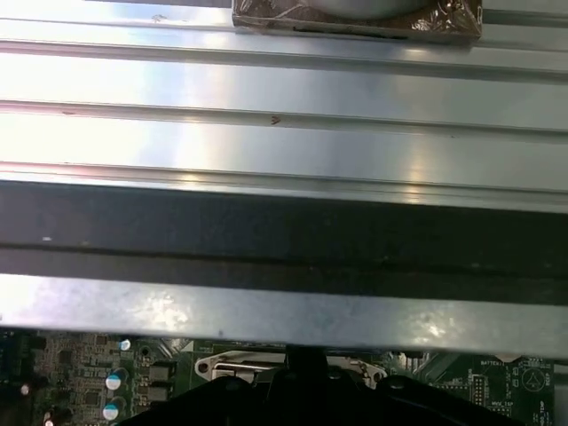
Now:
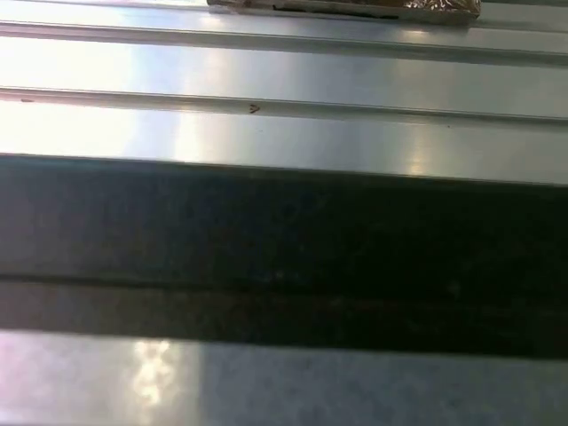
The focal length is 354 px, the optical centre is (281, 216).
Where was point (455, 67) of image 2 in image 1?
[459, 84]
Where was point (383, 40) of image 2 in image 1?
[393, 58]
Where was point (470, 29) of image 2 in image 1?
[473, 48]
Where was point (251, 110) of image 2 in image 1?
[273, 121]
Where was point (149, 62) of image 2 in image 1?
[179, 78]
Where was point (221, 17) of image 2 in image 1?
[245, 37]
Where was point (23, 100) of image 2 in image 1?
[66, 112]
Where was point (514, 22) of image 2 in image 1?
[513, 42]
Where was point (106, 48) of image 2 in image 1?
[140, 65]
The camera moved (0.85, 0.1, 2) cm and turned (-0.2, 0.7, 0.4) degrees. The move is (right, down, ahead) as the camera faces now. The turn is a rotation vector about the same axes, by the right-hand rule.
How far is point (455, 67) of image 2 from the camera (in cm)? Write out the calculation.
Same point in image 1: (459, 84)
Lens distortion: small
Corrected for the turn = (459, 84) rotated by (0.2, -0.7, -0.4) degrees = (453, 82)
Parallax in y = 82 − 67 = 15 px
Pixels from centre = 82 − 216 = -134 px
Depth = (focal length × move down − pixels from centre × move ahead) ÷ parallax = (354 × 0.1 − (-134) × 2) ÷ 15 = (35.4 − (-268)) ÷ 15 = 303.4 ÷ 15 = 20.2 cm
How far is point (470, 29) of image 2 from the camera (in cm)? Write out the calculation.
Same point in image 1: (473, 48)
Lens distortion: small
Corrected for the turn = (473, 48) rotated by (0.2, -0.7, -0.4) degrees = (467, 46)
Parallax in y = 46 − 29 = 17 px
Pixels from centre = 46 − 216 = -170 px
Depth = (focal length × move down − pixels from centre × move ahead) ÷ parallax = (354 × 0.1 − (-170) × 2) ÷ 17 = (35.4 − (-340)) ÷ 17 = 375.4 ÷ 17 = 22.1 cm
